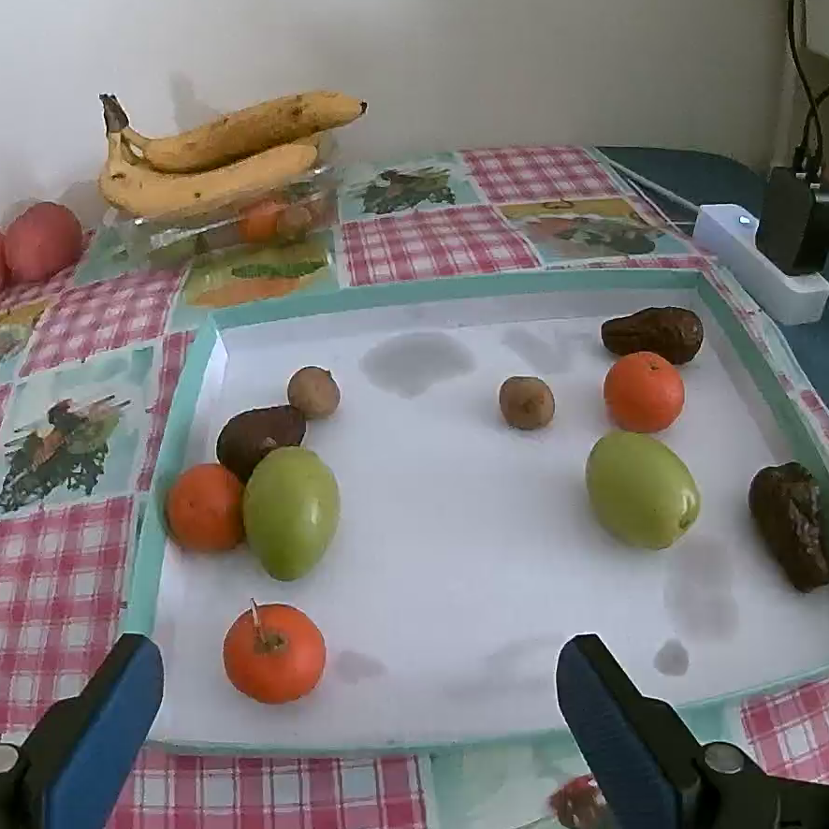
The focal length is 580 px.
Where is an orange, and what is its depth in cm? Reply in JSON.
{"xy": [641, 387], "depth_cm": 22.7}
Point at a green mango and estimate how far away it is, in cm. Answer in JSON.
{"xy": [293, 509], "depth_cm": 21.3}
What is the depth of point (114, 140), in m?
0.366
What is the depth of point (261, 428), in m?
0.245
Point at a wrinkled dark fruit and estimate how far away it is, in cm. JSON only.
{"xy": [781, 492], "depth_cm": 18.4}
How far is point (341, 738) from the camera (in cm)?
19.0
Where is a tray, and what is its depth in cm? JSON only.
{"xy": [470, 556], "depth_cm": 22.5}
